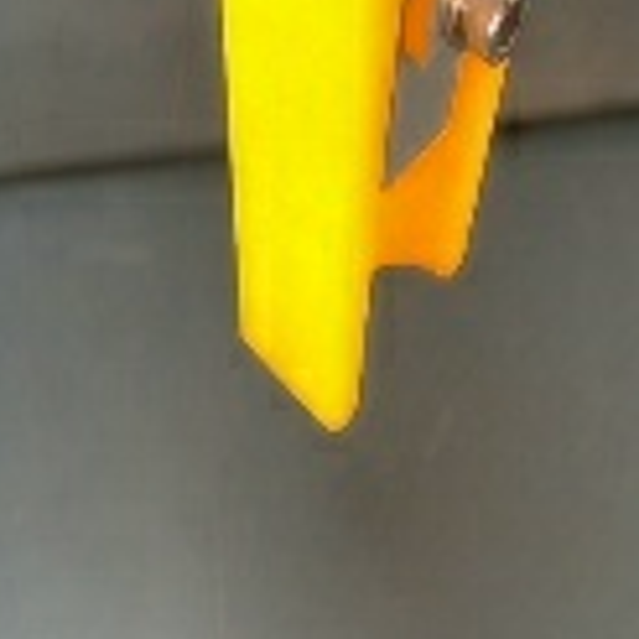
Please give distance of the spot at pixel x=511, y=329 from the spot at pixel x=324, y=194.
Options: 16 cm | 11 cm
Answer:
16 cm
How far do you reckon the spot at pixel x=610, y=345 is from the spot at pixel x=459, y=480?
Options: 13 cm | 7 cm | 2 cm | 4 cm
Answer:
7 cm
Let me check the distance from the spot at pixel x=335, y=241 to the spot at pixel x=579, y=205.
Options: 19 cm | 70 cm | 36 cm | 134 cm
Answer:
19 cm
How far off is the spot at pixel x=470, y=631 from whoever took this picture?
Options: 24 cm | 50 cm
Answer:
24 cm
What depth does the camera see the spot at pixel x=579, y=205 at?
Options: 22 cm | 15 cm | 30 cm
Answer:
30 cm
